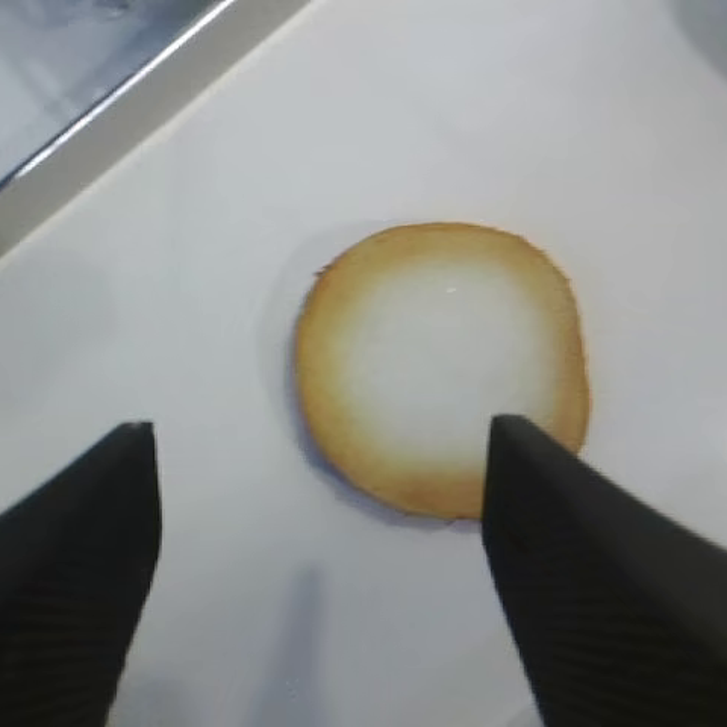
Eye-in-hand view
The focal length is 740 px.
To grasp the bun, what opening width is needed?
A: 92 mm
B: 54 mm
A
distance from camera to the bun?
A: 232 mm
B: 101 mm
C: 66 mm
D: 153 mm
A
